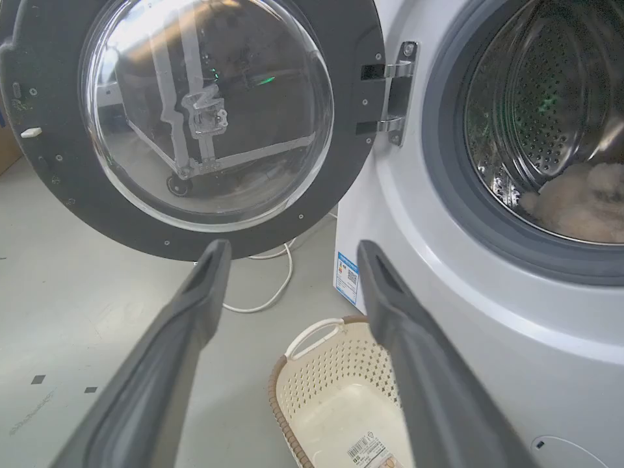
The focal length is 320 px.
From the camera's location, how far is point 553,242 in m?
0.41

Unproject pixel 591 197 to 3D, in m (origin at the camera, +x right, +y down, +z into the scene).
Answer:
(0.382, -0.050, 0.452)

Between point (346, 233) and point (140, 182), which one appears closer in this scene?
point (140, 182)

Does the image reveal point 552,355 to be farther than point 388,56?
No

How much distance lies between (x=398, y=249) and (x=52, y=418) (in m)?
0.69

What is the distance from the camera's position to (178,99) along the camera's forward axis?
338 millimetres

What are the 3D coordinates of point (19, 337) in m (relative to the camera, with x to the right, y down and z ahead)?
(-0.675, 0.241, 0.659)

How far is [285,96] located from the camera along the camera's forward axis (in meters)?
0.36

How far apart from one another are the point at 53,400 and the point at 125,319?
0.684ft

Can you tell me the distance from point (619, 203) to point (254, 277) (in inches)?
28.13

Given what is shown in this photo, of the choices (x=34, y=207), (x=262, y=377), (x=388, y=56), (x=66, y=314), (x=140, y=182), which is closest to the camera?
(x=140, y=182)

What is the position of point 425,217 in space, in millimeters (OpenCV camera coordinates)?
(174, -26, 507)

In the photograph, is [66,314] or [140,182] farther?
[66,314]

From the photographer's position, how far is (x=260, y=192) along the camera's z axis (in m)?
0.41

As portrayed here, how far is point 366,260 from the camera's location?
102 millimetres

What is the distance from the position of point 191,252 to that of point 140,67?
25.7cm

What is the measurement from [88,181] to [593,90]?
83.2 centimetres

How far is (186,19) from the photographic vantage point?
0.997ft

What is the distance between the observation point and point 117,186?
0.37 m

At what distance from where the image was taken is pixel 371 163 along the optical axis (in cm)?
54.5

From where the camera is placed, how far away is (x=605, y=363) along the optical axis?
1.142 ft

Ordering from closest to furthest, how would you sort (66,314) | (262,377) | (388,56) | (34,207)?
(388,56) → (262,377) → (66,314) → (34,207)

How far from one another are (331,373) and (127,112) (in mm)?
515
